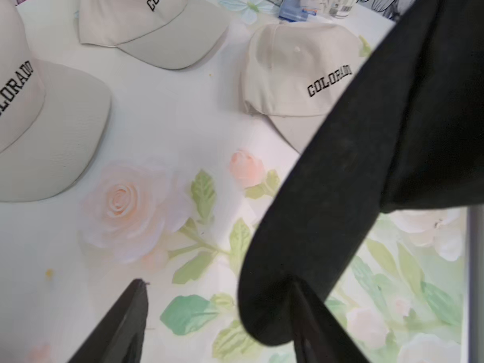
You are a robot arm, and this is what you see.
[request] How distant is the cap located at (142, 15) from the gripper fingertips? [centimeters]
[reply] approximately 40.2 cm
